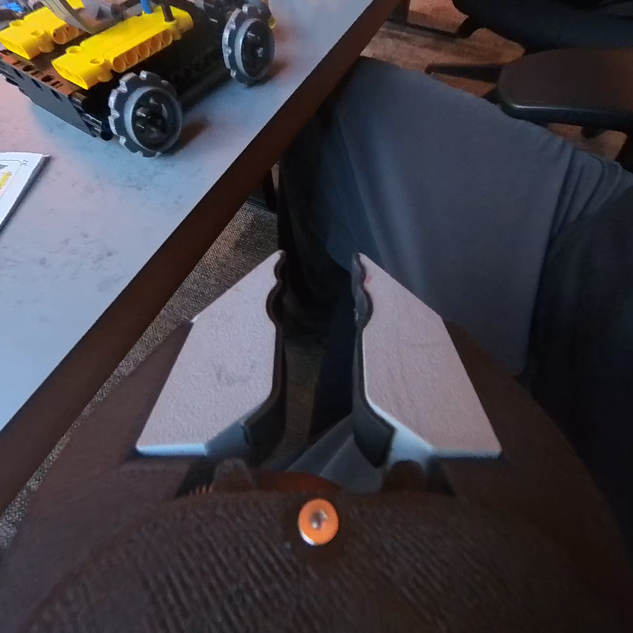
Tell me which of the surface at (519, 405) and the surface at (260, 108) is more distant from the lens. Reply in plain English. Answer: Of the pair the surface at (519, 405) and the surface at (260, 108), the one farther out is the surface at (260, 108).
Where along the depth axis is the surface at (111, 476), counting from the camera? No need to be exact. Reply in plain English. Answer: Looking through the camera, the surface at (111, 476) is about 6 centimetres away.
Compared with the surface at (629, 395), is the surface at (355, 185) closer to the camera? Write 1 for yes and 0 for no. Answer: 0
I want to know how far the surface at (355, 185) is from the surface at (629, 395). No need to be exact. Reply in plain English. Answer: The actual distance between the surface at (355, 185) and the surface at (629, 395) is close to 22 centimetres.
What's the camera's distance to the surface at (291, 148)? No need to be exact. Reply in plain English. Answer: The surface at (291, 148) sits 30 centimetres from the camera.
